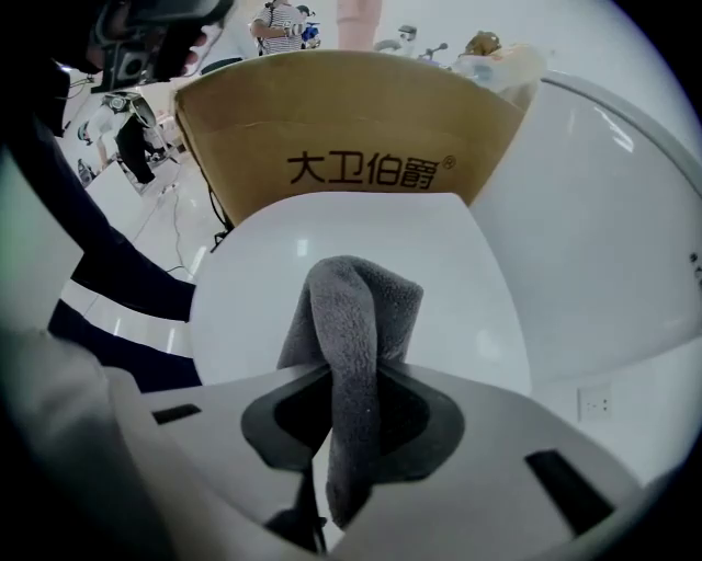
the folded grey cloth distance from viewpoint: 9.4 cm
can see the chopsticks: false
